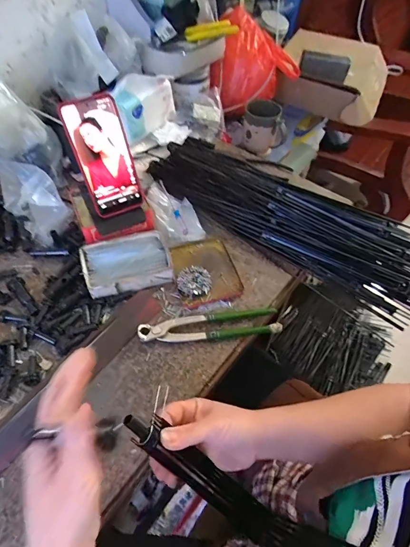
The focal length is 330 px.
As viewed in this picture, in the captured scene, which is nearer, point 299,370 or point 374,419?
point 374,419

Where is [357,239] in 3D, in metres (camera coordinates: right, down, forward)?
(0.255, -0.058, 0.549)

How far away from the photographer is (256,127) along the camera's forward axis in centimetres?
76.2

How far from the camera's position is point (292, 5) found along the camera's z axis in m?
1.10

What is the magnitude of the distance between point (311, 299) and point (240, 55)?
2.646ft

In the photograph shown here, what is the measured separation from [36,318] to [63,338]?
51 millimetres

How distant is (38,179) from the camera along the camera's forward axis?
57.3 centimetres

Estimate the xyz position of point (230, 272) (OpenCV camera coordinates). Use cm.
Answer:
(4.3, -0.2, 54.0)

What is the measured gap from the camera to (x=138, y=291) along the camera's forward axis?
0.50 m

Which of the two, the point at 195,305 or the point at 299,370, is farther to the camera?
the point at 299,370

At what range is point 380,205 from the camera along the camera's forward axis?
136.3 cm

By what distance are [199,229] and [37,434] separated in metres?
0.41

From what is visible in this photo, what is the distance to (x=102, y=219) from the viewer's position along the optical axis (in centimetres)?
52.9

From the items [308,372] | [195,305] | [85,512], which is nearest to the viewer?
[85,512]

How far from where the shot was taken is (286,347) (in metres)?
1.27

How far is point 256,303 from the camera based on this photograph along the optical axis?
50.8 centimetres

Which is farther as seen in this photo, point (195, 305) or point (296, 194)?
point (296, 194)

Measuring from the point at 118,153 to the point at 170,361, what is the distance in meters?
0.31

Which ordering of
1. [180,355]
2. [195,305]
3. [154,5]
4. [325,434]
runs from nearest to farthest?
[325,434]
[180,355]
[195,305]
[154,5]

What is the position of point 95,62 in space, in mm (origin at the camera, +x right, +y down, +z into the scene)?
(-216, -417, 650)

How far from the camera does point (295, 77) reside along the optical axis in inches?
33.55

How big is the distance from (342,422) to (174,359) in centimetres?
21.7

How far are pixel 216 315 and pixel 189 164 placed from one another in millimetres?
315
